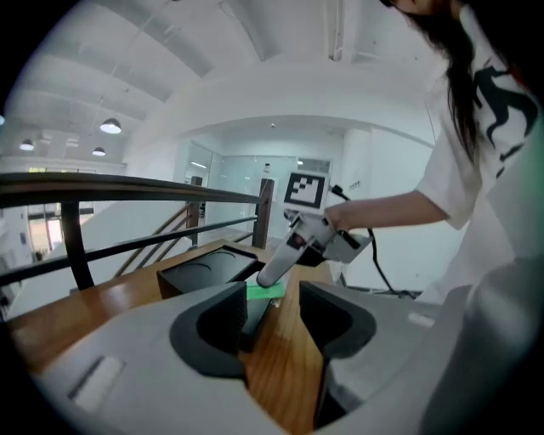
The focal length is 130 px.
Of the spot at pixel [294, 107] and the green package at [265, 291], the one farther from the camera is the spot at pixel [294, 107].
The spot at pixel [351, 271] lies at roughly 1.42 m from the camera.
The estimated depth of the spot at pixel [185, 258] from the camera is 0.42 m.
